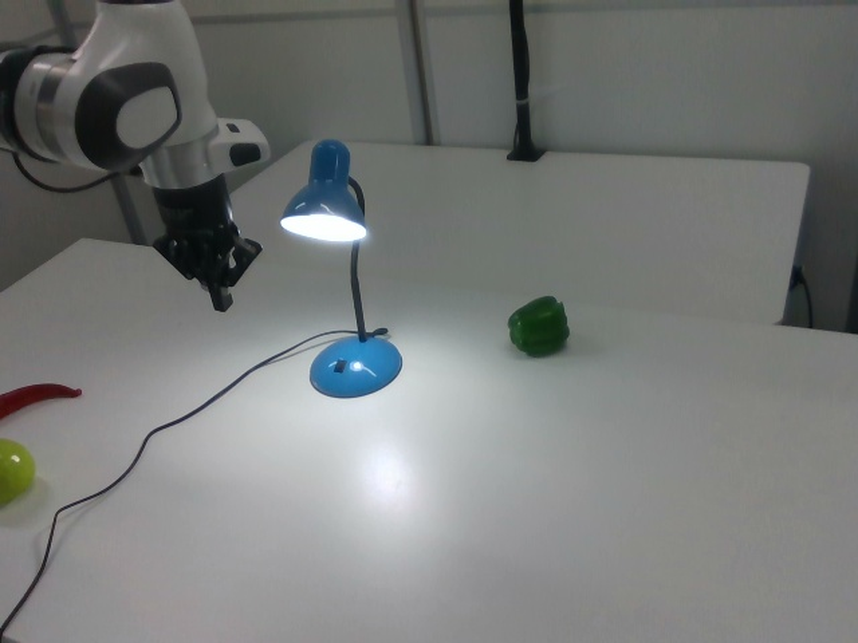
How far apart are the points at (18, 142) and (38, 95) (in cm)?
5.8
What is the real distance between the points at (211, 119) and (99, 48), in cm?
13.4
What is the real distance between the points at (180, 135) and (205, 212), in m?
0.091
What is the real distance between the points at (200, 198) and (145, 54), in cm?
16.2
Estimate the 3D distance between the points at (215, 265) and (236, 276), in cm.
2.6
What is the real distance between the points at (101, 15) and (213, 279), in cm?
30.8
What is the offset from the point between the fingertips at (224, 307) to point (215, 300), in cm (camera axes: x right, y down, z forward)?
-0.6, -0.8, -1.8
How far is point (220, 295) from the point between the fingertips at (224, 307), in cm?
2.8
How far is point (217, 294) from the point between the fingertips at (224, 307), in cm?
3.1
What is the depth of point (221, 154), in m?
0.826
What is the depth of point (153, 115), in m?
0.724
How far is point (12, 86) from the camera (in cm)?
70.6
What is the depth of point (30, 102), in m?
0.698
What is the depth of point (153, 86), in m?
0.716
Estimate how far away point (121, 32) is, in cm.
71.3
